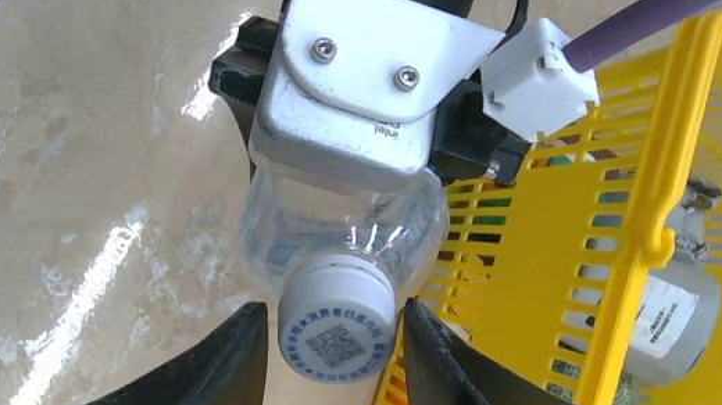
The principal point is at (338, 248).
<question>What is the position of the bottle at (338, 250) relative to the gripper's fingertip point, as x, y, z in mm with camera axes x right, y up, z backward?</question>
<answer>(1, 17, 7)</answer>
